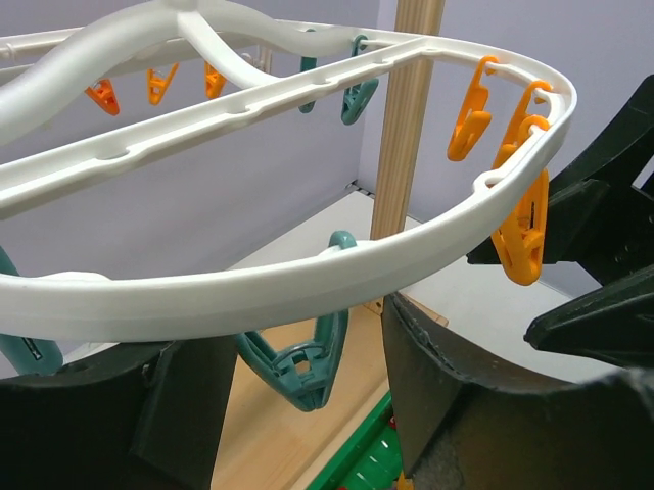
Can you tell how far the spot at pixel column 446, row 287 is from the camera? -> Approximately 29.5 inches.
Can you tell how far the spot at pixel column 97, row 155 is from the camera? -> Approximately 4.9 inches.
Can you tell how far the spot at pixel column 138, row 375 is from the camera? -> Approximately 2.8 inches.
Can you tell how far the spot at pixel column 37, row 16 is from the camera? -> Approximately 15.3 inches.
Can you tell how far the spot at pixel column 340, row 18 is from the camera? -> Approximately 28.7 inches.
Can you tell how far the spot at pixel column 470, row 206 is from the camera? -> Approximately 4.4 inches.
